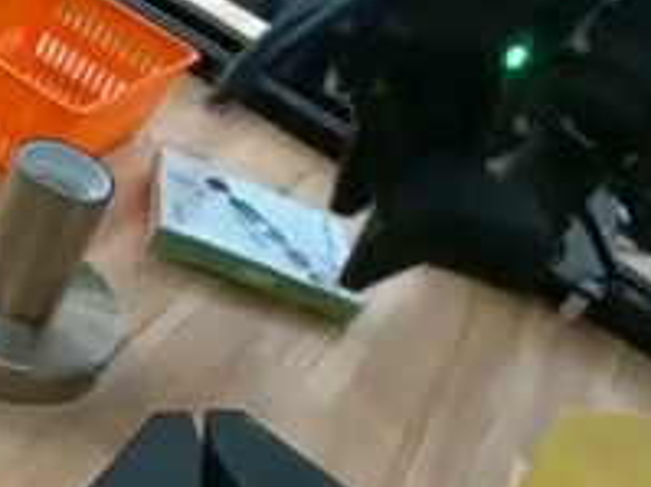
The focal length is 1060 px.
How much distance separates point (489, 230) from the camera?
44.0 centimetres

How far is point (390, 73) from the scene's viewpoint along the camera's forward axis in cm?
40.6

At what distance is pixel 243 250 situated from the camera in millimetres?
549

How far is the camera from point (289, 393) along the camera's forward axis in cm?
49.6

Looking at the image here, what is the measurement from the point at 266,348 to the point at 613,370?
265 mm

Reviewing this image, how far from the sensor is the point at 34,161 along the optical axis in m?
0.391

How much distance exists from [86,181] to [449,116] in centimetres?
14.0

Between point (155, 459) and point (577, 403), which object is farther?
point (577, 403)

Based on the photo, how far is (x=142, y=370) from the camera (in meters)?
0.454

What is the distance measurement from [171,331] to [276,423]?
2.55 inches

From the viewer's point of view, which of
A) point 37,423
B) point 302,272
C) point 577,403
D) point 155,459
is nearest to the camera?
point 155,459

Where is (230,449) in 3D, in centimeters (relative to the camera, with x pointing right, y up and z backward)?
(-0.9, -1.8, -9.3)

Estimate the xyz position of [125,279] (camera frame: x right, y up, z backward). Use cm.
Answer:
(-9.7, -1.7, -50.5)

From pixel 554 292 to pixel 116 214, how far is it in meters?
0.312

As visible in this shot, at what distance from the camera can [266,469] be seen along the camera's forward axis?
0.089 m

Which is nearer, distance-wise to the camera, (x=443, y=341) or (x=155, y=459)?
(x=155, y=459)

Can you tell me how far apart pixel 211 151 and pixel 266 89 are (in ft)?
0.320

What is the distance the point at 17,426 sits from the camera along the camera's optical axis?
0.387 meters

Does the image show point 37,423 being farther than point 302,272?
No

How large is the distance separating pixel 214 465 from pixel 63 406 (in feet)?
1.101

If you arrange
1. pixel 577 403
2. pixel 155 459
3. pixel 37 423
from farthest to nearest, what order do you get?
pixel 577 403
pixel 37 423
pixel 155 459

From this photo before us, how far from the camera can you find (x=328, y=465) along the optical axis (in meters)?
0.468

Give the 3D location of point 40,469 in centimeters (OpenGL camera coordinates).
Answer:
(-10.4, -8.3, -37.6)
